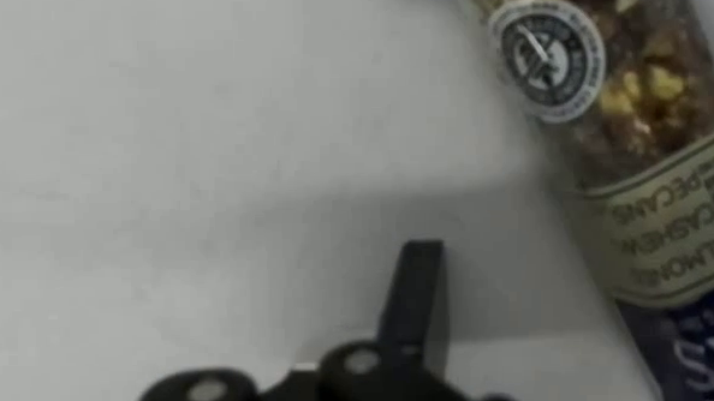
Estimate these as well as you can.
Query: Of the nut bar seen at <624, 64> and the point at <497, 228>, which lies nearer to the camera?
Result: the nut bar seen at <624, 64>
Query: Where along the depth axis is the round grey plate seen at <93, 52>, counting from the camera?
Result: 0.156 m
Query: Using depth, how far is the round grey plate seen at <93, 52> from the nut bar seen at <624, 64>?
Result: 0.088 m
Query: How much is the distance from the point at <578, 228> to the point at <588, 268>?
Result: 0.013 m
